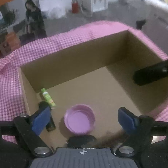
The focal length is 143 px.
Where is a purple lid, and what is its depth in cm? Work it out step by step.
Location: (79, 121)
Opposite edges: (63, 119), (95, 119)
Apparent span = 95 − 63 = 32 px
Actual span ≈ 7.2 cm
Distance = focal length × actual span / apparent span = 143 × 7.2 / 32 = 32.2 cm
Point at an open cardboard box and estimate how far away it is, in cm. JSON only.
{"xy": [64, 56], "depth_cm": 34.8}
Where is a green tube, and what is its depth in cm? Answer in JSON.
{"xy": [48, 96], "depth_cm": 36.2}
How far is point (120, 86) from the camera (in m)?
0.387
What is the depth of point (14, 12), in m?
0.910
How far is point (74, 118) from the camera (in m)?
0.324
